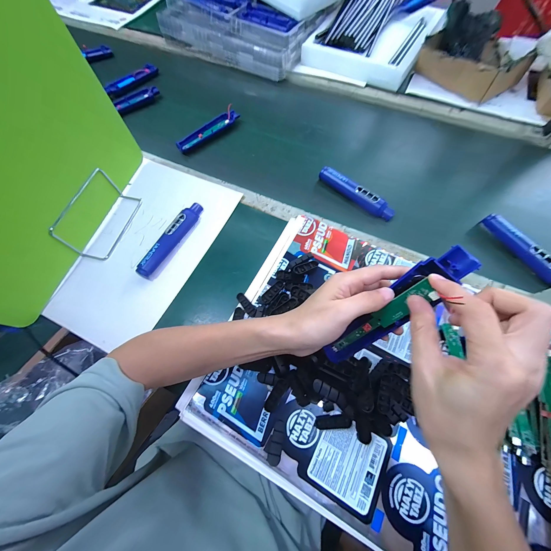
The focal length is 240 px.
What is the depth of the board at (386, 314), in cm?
25.0
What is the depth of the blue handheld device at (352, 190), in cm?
48.3
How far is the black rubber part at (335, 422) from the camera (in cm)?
31.4
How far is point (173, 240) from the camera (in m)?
0.425
